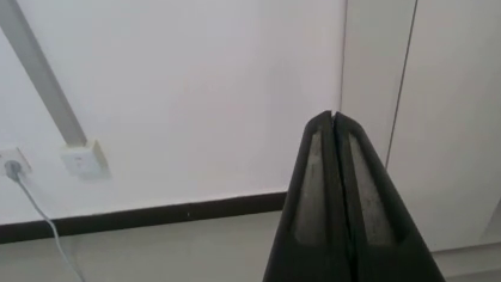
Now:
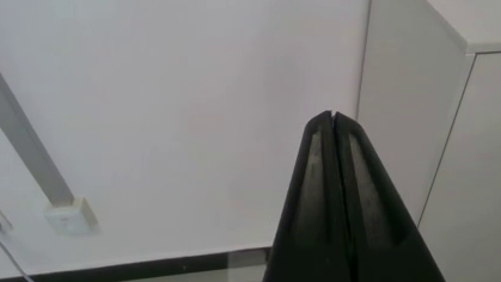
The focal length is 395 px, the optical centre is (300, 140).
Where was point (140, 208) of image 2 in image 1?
[148, 151]
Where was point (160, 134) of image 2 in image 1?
[166, 74]
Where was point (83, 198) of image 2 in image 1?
[95, 141]
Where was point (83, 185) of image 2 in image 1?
[96, 126]
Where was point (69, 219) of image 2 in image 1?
[83, 158]
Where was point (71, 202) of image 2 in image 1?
[84, 143]
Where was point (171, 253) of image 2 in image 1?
[177, 199]
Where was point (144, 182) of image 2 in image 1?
[151, 123]
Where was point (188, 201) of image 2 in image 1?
[192, 144]
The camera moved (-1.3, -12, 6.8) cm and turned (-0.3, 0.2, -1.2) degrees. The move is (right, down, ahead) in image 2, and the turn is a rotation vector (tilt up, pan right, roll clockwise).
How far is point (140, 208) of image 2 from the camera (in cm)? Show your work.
Match in image 1: (148, 151)
Lens distortion: small
With the camera's turn undone = (148, 151) rotated by (0.3, -0.2, 1.2) degrees = (146, 146)
Disparity in y = 146 − 208 = -62 px
Pixels from centre = 146 − 140 = 6 px
Depth = (focal length × move down − pixels from centre × move ahead) ÷ disparity = (395 × (-12) − 6 × 6.8) ÷ (-62) = (-4740 − 40.8) ÷ (-62) = -4780.8 ÷ (-62) = 77.1 cm
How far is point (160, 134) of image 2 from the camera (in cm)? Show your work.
Match in image 1: (166, 74)
Lens distortion: small
With the camera's turn undone = (166, 74) rotated by (0.3, -0.2, 1.2) degrees = (166, 69)
Disparity in y = 69 − 134 = -65 px
Pixels from centre = 69 − 140 = -71 px
Depth = (focal length × move down − pixels from centre × move ahead) ÷ disparity = (395 × (-12) − (-71) × 6.8) ÷ (-65) = (-4740 − (-482.8)) ÷ (-65) = -4257.2 ÷ (-65) = 65.5 cm
